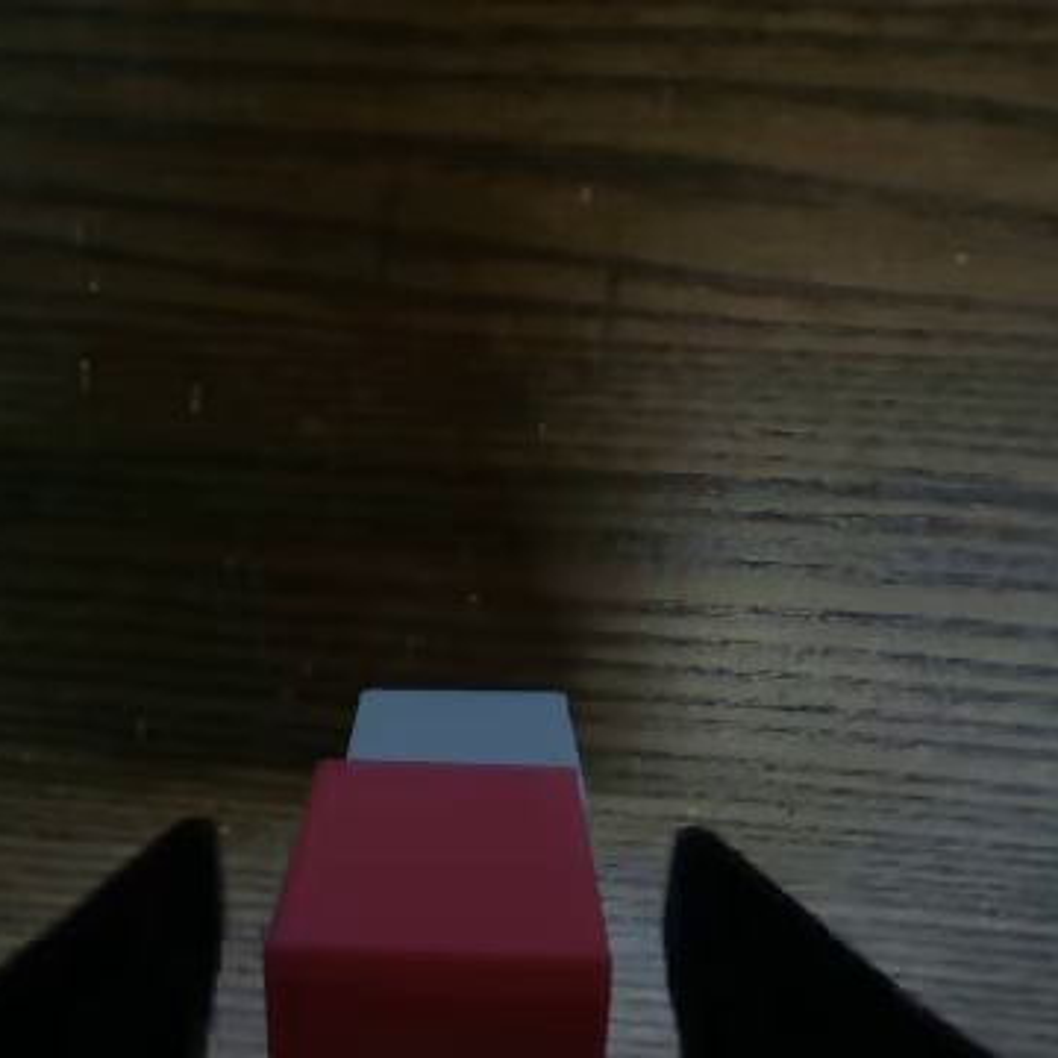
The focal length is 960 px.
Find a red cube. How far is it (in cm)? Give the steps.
Pixel: (436, 959)
Edge pixels: (277, 909), (601, 909)
Size in pixels = 601 - 277 = 324 px
True size ≈ 2.5 cm
Distance from the camera = focal length · true size / size in pixels = 960 · 2.5 / 324 = 7.4 cm
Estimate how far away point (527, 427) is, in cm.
11.0
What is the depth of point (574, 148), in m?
0.102
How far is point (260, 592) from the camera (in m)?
0.117
